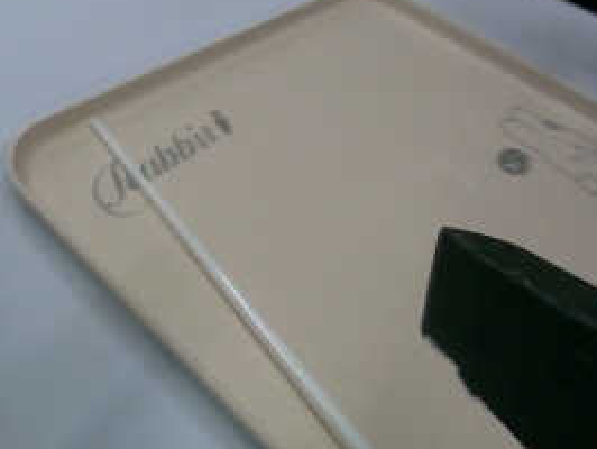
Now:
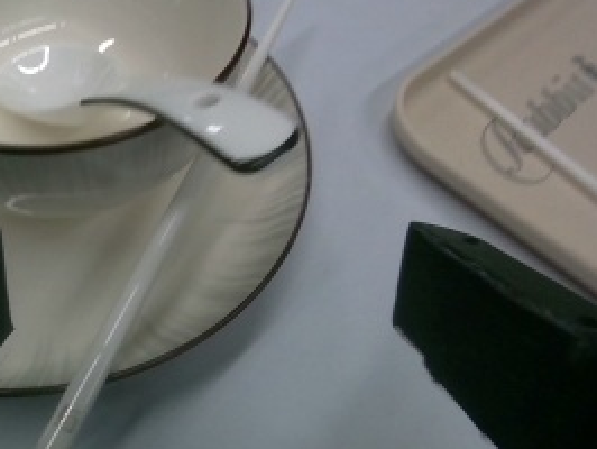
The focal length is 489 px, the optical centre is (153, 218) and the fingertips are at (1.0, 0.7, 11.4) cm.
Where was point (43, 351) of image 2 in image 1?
out of view
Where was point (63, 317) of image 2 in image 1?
out of view
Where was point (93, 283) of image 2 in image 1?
out of view
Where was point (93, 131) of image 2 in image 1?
out of view
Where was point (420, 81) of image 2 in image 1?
[52, 125]
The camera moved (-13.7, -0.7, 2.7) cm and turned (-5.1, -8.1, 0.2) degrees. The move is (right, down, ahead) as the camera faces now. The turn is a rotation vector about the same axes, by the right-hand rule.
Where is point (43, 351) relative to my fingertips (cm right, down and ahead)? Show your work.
Match in image 1: out of view, so can't triangulate
Estimated depth ≈ 14.3 cm
Right of the camera = (x - centre x) × depth / focal length = (43 - 153) × 14.3 / 489 = -3.2 cm
Down from the camera = (y - centre y) × depth / focal length = (351 - 218) × 14.3 / 489 = 3.9 cm
From the fingertips = (right, down, depth) - fingertips = (-3.2, 3.9, 14.3) - (1.0, 0.7, 11.4) = (-4.2, 3.2, 2.9) cm
Between the fingers? no
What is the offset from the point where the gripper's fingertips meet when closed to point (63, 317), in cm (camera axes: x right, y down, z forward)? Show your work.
Match in image 1: out of view, so can't triangulate
Estimated depth ≈ 15.6 cm
Right of the camera = (x - centre x) × depth / focal length = (63 - 153) × 15.6 / 489 = -2.9 cm
Down from the camera = (y - centre y) × depth / focal length = (317 - 218) × 15.6 / 489 = 3.2 cm
From the fingertips = (right, down, depth) - fingertips = (-2.9, 3.2, 15.6) - (1.0, 0.7, 11.4) = (-3.9, 2.5, 4.2) cm
Between the fingers? no
